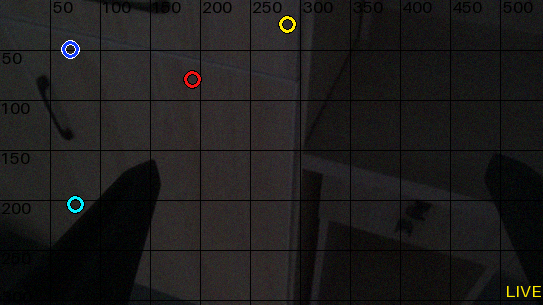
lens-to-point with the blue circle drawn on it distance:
0.565 m
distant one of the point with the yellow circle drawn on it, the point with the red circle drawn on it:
the point with the red circle drawn on it
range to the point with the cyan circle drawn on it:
0.839 m
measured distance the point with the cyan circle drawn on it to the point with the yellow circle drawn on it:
0.615 m
